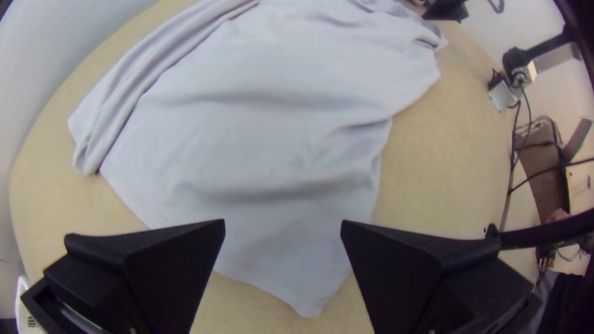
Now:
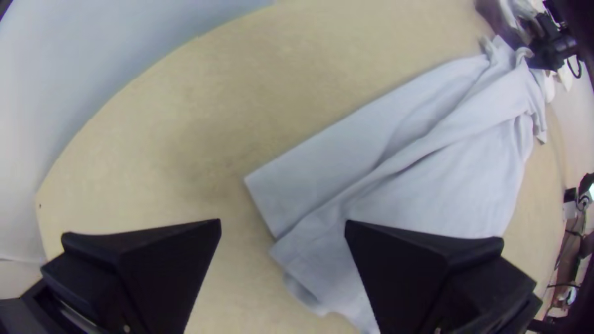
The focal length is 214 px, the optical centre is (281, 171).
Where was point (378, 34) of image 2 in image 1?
[159, 23]
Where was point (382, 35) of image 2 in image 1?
[161, 22]
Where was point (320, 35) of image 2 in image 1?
[125, 41]
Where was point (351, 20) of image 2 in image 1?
[146, 24]
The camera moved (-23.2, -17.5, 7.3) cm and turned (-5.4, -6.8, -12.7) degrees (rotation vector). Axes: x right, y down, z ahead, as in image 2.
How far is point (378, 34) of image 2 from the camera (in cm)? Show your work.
In image 1: (159, 23)
Lens distortion: too large to triangulate
Estimated depth ≈ 18.6 cm
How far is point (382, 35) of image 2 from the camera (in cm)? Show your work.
In image 1: (161, 22)
Lens distortion: too large to triangulate
Estimated depth ≈ 18.6 cm
